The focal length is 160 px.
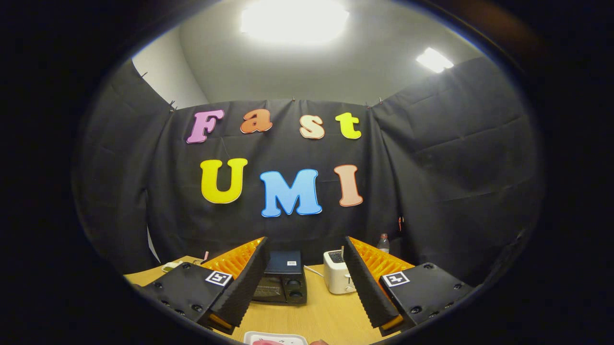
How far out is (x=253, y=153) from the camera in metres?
0.93

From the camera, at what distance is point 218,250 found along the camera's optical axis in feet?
2.31

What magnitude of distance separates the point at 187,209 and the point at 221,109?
0.89m

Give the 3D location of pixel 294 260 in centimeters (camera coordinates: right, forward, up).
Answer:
(-5.6, 45.0, -30.8)

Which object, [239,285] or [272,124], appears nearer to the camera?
[239,285]

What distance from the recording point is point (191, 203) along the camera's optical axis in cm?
74.1

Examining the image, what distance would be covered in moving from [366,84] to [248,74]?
66.59 inches

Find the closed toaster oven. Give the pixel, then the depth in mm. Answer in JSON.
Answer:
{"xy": [283, 279], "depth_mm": 343}

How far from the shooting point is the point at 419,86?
710 millimetres

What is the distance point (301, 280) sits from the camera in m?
0.34

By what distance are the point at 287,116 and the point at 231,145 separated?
18.55 inches

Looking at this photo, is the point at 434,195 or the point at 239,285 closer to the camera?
the point at 239,285

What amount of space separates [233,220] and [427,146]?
1.21 metres

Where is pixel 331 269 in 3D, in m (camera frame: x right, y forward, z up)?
(0.066, 0.426, -0.336)

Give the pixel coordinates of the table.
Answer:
(316,316)

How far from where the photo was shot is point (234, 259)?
0.301ft

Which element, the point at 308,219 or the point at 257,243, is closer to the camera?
the point at 257,243

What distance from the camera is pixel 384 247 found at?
56.3 centimetres

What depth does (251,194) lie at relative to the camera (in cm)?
84.4
